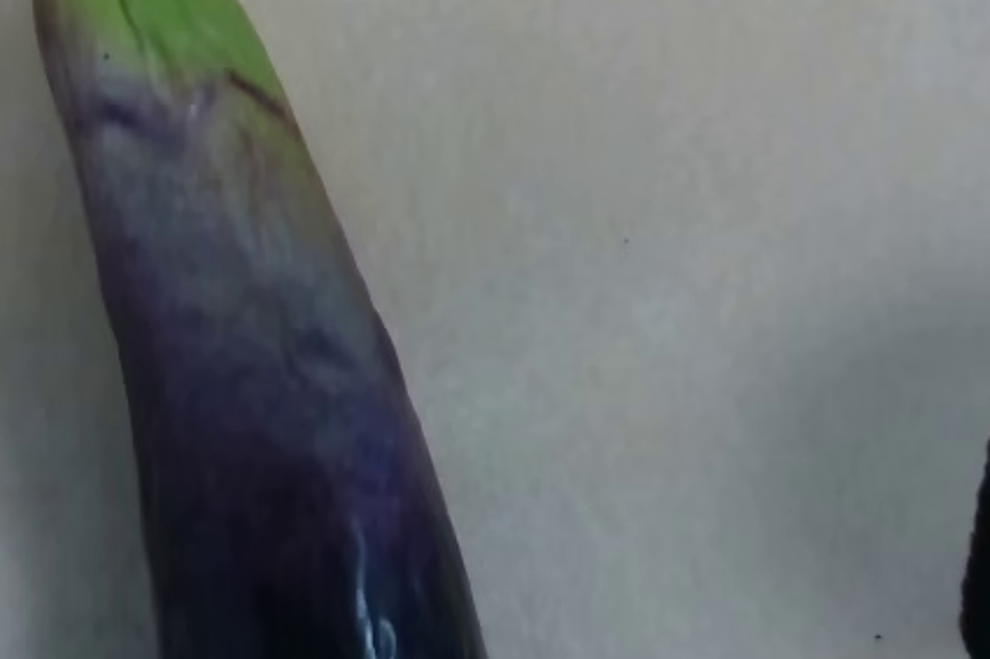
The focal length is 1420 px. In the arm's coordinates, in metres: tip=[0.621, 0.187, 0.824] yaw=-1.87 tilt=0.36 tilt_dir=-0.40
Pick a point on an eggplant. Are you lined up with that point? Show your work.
Eggplant: pixel (322, 648)
Spot straight below the gripper: (364, 440)
Gap right in the image ~ -0.007 m
Gap up in the image ~ -0.023 m
Image right, in the arm's axes = (cos(yaw), sin(yaw)) = (cos(-1.87), sin(-1.87)) = (-0.295, -0.956)
Image up, in the arm's axes = (-sin(yaw), cos(yaw)) = (0.956, -0.295)
Move = gap right * image right + gap up * image up = -0.007 * (-0.295, -0.956) + (-0.023) * (0.956, -0.295) = (-0.020, 0.013) m
Goal = tip + move = (0.621, 0.187) + (-0.020, 0.013) = (0.601, 0.200) m
Length of the move = sqrt((-0.020)**2 + 0.013**2) = 0.024 m
Lined up (within 0.02 m)? 0.024 >= 0.02, so no
